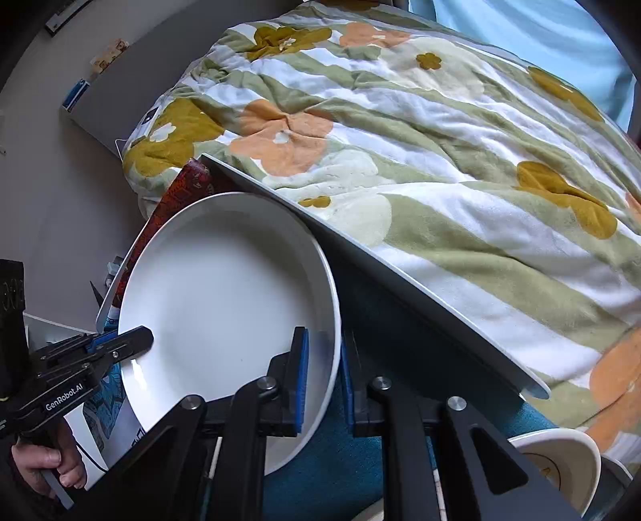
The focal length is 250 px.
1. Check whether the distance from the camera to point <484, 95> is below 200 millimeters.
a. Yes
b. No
b. No
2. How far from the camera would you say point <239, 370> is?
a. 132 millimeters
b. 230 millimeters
a. 132 millimeters
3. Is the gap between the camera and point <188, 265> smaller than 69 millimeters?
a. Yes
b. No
b. No
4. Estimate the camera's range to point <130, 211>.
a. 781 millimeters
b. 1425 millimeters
a. 781 millimeters
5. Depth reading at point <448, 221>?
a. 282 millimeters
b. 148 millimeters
a. 282 millimeters
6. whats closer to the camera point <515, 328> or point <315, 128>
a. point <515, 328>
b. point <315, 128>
a. point <515, 328>
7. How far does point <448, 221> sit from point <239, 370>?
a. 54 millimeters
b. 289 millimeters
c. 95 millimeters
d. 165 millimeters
b. 289 millimeters
